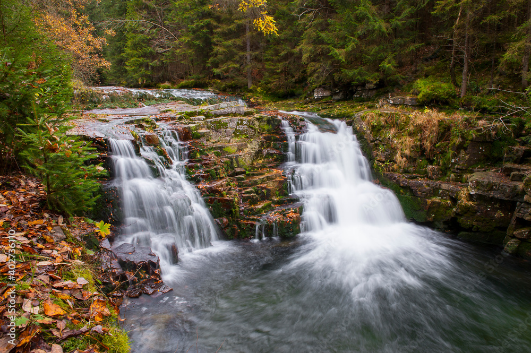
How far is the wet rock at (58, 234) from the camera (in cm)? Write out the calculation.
Edges: (53, 227), (60, 240)
Actual size: about 21.9 cm
Apparent size = sqrt((60 - 53)^2 + (240 - 227)^2) = 15 px
Focal length: about 250 px
Depth = focal length * actual size / apparent size = 250 * 21.9 / 15 = 365.0 cm
